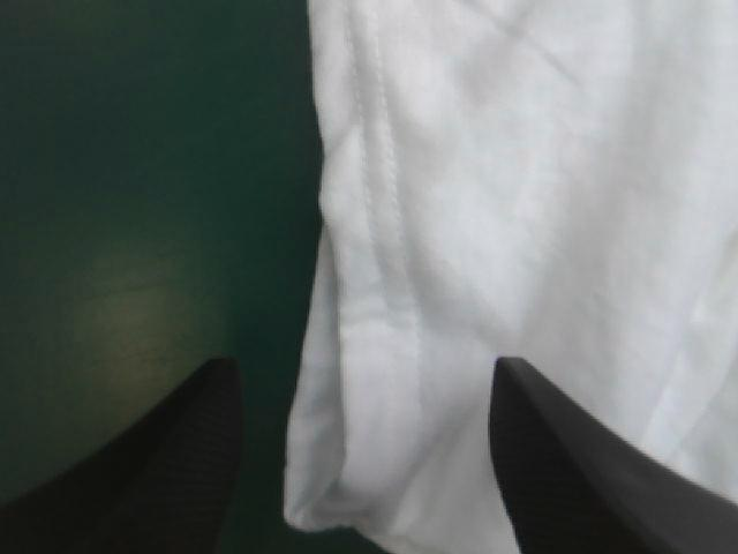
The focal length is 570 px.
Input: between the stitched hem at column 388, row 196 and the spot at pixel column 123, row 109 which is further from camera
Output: The spot at pixel column 123, row 109.
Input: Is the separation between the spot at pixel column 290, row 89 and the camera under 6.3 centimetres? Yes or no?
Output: No.
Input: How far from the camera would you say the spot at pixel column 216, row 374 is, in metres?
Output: 0.106 metres.
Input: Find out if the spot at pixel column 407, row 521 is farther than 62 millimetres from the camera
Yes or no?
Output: Yes.
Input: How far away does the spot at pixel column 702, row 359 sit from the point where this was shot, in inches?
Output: 4.9 inches.
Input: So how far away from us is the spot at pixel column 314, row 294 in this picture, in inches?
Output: 5.7 inches.
